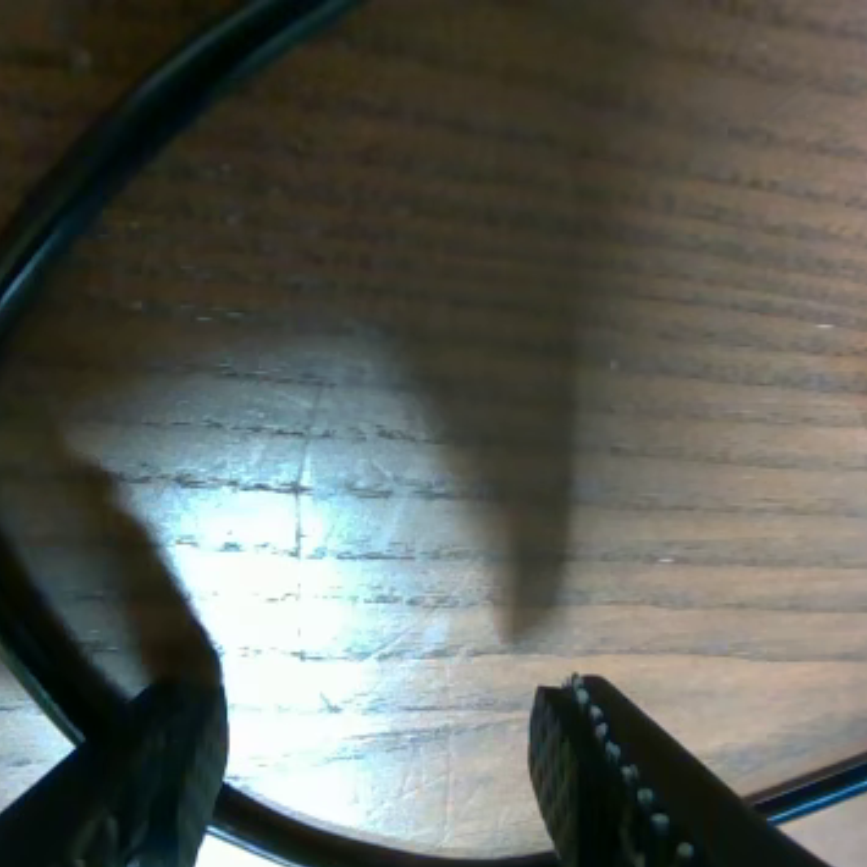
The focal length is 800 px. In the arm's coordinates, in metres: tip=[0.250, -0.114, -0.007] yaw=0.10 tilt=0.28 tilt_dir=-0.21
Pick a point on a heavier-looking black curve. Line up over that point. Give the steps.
Heavier-looking black curve: pixel (47, 208)
Where the gripper would land: (359, 679)
Error right in the image ≈ -0.025 m
Error up in the image ≈ 0.062 m
Image right, in the arm's axes = (cos(yaw), sin(yaw)) = (cos(0.10), sin(0.10)) = (0.995, 0.100)
Image up, in the arm's axes = (-sin(yaw), cos(yaw)) = (-0.100, 0.995)
Move = error right × image right + error up × image up = -0.025 × (0.995, 0.100) + 0.062 × (-0.100, 0.995) = (-0.031, 0.059) m
New position = tip + move = (0.250, -0.114) + (-0.031, 0.059) = (0.219, -0.055) m
Length of the move = √((-0.031)² + 0.059²) = 0.067 m
Lined up before moving (within 0.02 m)? 0.067 ≥ 0.02, so no
